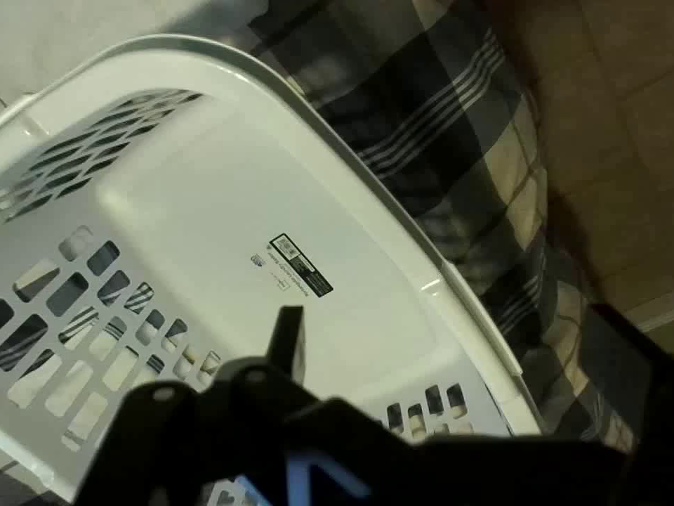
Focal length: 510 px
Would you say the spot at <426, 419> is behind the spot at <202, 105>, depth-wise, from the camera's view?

yep

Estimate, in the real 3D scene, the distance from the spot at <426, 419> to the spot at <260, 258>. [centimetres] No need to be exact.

around 31 centimetres

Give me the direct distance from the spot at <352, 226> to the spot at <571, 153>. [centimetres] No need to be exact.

around 98 centimetres

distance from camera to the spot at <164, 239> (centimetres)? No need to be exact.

around 63 centimetres

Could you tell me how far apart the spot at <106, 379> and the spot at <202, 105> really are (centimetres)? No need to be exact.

around 32 centimetres

